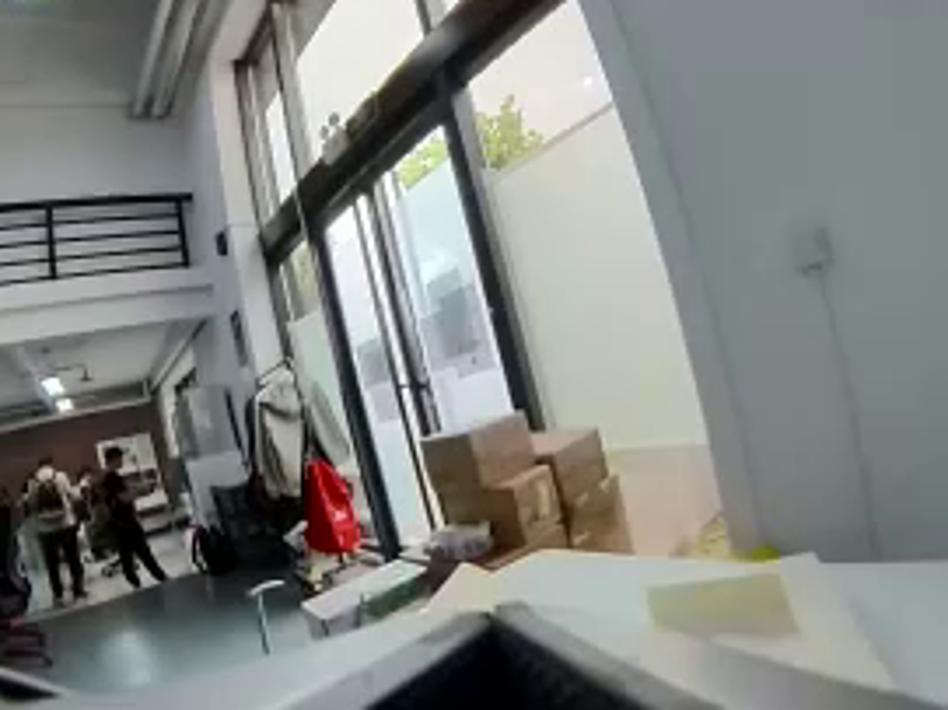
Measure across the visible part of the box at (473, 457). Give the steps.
Real size ≈ 30.7 cm
Endpoints: (427, 470), (528, 442)
Apparent size = sqrt((528 - 427)^2 + (470 - 442)^2) = 105 px
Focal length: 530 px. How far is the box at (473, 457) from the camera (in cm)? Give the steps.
Distance from the camera = focal length * real size / apparent size = 530 * 30.7 / 105 = 155.0 cm
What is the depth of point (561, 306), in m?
2.09
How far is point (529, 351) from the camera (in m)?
2.22
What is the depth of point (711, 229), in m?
1.26
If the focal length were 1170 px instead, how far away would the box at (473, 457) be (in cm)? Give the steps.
Distance from the camera = focal length * real size / apparent size = 1170 * 30.7 / 105 = 342.1 cm
